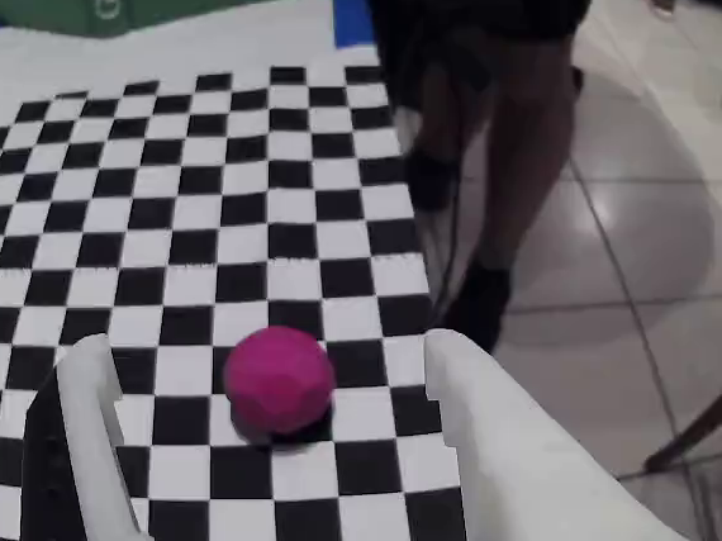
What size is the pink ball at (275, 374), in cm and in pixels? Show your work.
Physical span ≈ 3.2 cm
Endpoints: (254, 332), (302, 427)
Apparent span = √((302 − 254)² + (427 − 332)²) = 106 px
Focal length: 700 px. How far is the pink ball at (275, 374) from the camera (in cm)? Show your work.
Depth = focal length × physical span / apparent span = 700 × 3.2 / 106 = 21.1 cm
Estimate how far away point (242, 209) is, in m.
0.29
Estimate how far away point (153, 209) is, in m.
0.28
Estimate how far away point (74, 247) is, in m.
0.27
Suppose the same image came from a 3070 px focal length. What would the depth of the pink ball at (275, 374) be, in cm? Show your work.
Depth = focal length × physical span / apparent span = 3070 × 3.2 / 106 = 92.7 cm
